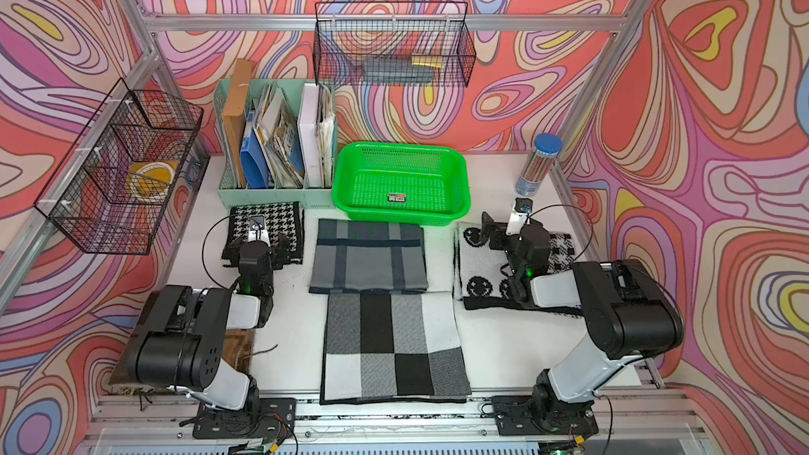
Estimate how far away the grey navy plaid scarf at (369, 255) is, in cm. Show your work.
Physical size ≈ 30.0 cm
Edges: (313, 255), (425, 255)
Size in the image = 425 - 313 = 112 px
Focal length ≈ 370 px
Depth = focal length * physical size / size in the image = 370 * 30.0 / 112 = 99.1 cm
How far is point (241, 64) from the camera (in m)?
0.994
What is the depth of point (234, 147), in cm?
91.4
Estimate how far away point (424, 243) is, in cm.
100.3
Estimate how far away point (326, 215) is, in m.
1.064
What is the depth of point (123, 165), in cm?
80.8
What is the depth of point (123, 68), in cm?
85.5
